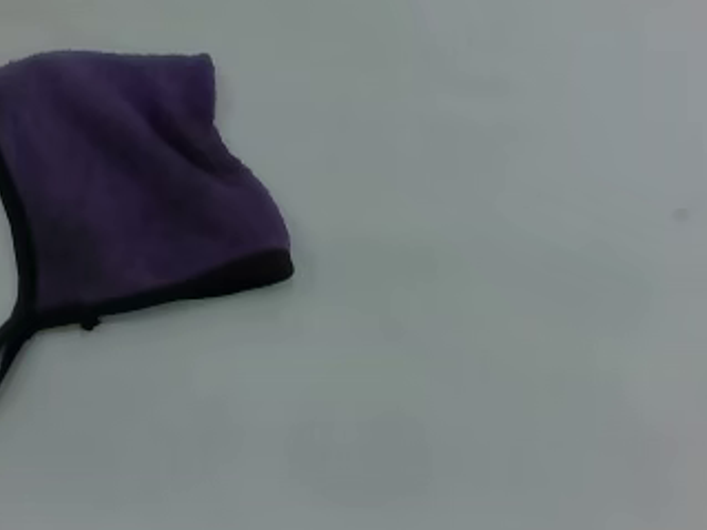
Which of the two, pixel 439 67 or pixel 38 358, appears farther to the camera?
pixel 439 67

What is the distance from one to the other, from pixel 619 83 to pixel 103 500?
0.30m

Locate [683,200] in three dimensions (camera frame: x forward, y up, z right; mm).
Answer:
(585, 27, 138)

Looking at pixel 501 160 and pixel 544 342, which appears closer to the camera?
pixel 544 342

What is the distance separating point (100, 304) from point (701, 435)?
0.23m

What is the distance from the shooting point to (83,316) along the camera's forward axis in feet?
1.71

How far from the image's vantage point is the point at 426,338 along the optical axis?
538mm

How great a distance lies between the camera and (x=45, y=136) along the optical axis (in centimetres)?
56.2

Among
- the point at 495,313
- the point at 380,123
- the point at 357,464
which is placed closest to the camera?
the point at 357,464

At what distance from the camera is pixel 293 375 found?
1.714ft

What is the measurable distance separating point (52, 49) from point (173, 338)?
156 mm

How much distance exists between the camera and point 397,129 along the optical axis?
0.59 meters

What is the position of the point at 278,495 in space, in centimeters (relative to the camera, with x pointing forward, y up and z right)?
(49.6, -8.5, -2.8)

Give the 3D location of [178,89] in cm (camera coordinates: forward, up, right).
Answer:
(58.0, 7.6, -7.6)

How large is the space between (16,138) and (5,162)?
0.040ft

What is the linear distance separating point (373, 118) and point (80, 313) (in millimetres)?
158

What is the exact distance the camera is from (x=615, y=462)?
1.699 ft

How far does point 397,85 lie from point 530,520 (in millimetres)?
205

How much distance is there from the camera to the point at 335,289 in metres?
0.55

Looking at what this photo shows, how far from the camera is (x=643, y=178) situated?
1.931ft

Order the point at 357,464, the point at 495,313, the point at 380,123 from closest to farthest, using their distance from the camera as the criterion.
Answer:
1. the point at 357,464
2. the point at 495,313
3. the point at 380,123

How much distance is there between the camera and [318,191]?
570mm

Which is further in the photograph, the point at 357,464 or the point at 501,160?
the point at 501,160
